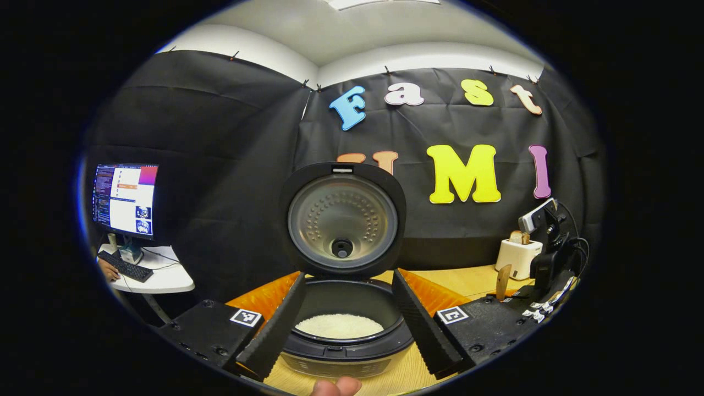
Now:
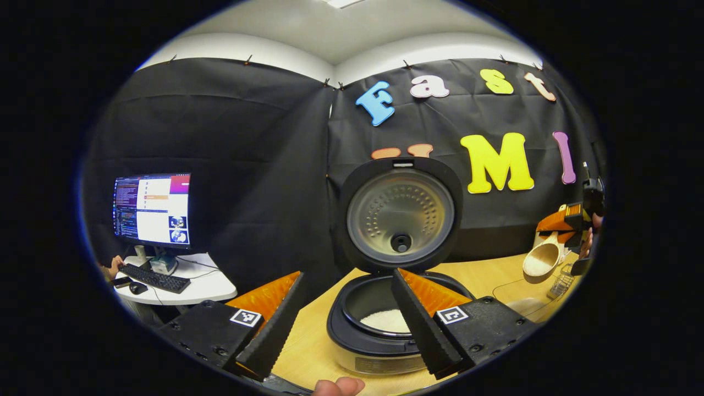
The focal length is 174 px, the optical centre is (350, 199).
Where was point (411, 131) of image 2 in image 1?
[378, 138]
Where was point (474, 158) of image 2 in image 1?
[439, 168]
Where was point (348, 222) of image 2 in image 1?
[289, 224]
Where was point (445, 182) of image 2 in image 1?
[386, 190]
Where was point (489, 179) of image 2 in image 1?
[452, 189]
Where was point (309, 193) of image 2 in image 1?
[271, 193]
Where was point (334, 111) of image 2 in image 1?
[307, 113]
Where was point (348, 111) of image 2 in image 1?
[321, 114]
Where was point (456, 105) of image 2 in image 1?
[428, 114]
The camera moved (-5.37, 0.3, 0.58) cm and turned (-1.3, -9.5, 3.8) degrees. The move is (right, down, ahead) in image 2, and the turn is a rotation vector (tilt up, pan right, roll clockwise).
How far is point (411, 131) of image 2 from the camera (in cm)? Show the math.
Match in image 1: (378, 138)
Lens distortion: too large to triangulate
Depth by eye ≈ 80.3 cm
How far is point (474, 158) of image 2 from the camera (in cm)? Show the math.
Match in image 1: (439, 168)
Lens distortion: too large to triangulate
Depth by eye ≈ 60.4 cm
